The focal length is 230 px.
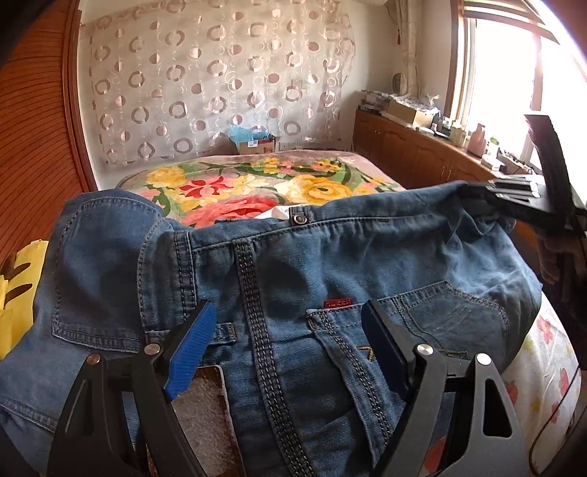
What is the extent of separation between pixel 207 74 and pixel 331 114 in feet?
3.73

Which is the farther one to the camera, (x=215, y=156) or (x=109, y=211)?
(x=215, y=156)

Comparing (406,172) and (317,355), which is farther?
(406,172)

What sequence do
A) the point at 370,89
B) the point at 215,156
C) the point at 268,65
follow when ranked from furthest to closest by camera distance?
1. the point at 370,89
2. the point at 268,65
3. the point at 215,156

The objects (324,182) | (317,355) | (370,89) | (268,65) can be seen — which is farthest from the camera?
(370,89)

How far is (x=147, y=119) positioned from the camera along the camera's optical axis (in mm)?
1337

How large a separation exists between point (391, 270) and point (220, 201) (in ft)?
2.60

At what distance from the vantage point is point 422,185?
4.610 ft

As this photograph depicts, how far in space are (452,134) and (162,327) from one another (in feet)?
6.42

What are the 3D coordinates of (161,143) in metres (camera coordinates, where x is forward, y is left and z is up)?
(1.516, 1.038, 0.834)

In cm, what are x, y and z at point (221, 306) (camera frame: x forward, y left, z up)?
(12.4, 3.9, -3.6)

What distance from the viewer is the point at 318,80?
1.55 metres

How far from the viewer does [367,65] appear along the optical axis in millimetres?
1538

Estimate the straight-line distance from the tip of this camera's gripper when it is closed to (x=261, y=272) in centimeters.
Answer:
2.5

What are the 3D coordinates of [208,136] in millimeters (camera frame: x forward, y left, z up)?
(1630, 652, 896)

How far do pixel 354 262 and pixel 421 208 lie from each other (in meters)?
0.09

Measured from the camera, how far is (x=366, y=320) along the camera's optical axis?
101 millimetres

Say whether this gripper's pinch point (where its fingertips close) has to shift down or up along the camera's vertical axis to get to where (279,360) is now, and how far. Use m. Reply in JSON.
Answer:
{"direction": "down", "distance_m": 0.026}

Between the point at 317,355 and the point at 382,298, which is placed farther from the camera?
the point at 382,298

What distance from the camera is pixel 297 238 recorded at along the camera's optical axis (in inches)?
5.52

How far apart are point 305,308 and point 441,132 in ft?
6.32

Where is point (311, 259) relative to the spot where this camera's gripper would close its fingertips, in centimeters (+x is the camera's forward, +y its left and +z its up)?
(0.9, -1.5, 2.6)

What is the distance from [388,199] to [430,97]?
2018 millimetres

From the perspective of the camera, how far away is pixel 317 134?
1.88m

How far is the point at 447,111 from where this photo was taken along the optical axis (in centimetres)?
126.6

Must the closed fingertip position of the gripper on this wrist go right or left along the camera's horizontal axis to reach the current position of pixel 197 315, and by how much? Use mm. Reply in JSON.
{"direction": "left", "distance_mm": 40}

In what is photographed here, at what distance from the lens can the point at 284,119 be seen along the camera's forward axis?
5.695ft
